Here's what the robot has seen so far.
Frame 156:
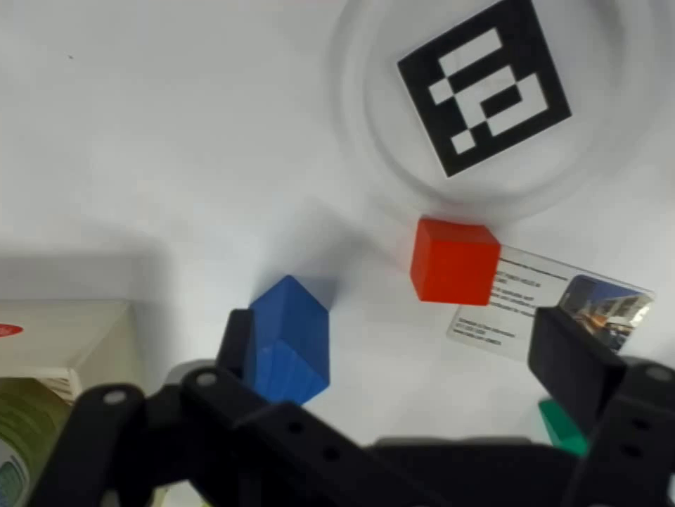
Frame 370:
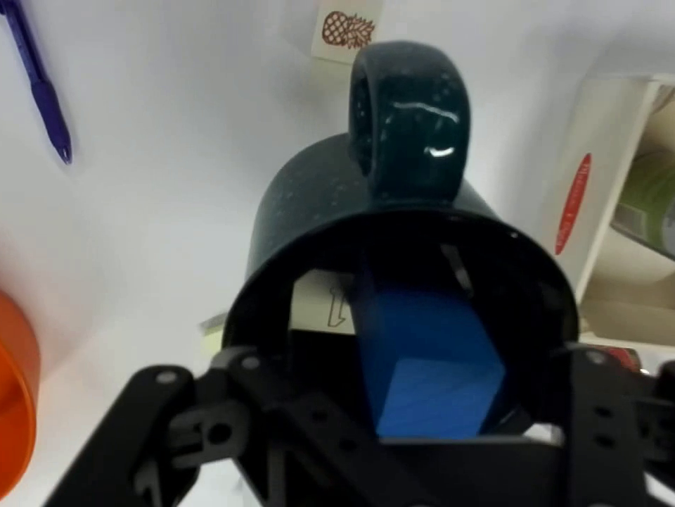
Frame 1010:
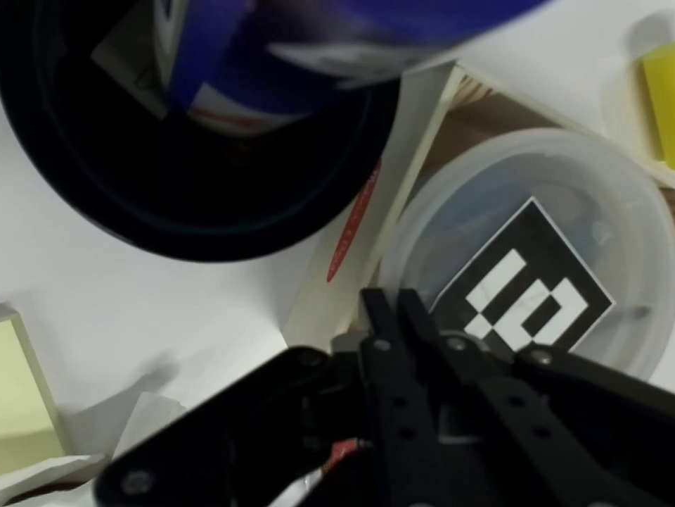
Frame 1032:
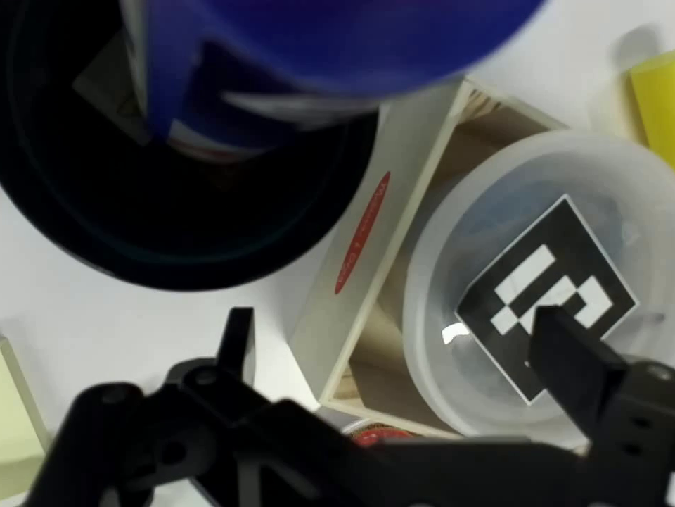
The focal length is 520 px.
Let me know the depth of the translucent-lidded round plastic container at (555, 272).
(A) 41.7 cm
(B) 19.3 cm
(B) 19.3 cm

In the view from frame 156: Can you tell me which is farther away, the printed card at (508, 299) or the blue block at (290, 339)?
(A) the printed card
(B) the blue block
(A) the printed card

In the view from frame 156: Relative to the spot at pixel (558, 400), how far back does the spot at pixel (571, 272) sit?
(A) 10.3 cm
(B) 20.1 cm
(A) 10.3 cm

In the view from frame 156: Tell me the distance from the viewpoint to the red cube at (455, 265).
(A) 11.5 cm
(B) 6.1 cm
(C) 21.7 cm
(C) 21.7 cm

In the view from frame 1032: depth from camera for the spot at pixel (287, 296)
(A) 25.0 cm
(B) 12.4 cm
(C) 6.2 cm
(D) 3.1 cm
(A) 25.0 cm

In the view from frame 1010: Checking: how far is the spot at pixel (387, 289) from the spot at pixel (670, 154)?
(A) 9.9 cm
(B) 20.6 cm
(B) 20.6 cm

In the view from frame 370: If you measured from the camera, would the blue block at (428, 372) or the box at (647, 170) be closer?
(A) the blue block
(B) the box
(A) the blue block

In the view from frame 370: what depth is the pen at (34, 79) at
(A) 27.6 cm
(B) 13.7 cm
(A) 27.6 cm

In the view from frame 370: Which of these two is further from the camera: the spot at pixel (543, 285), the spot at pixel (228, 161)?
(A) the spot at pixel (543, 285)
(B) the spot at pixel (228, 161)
(B) the spot at pixel (228, 161)

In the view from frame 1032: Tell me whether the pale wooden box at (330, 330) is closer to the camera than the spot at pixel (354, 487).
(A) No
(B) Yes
(A) No

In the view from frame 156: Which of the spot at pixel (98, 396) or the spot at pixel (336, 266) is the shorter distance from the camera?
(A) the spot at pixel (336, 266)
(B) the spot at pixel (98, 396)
(B) the spot at pixel (98, 396)

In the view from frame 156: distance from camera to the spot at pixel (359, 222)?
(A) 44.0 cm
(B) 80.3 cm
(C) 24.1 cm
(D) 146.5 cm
(C) 24.1 cm

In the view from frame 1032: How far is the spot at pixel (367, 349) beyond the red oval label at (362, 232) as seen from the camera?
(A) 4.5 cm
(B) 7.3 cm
(A) 4.5 cm

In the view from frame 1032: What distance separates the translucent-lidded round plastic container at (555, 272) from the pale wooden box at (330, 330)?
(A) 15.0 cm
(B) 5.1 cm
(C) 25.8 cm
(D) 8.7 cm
(D) 8.7 cm

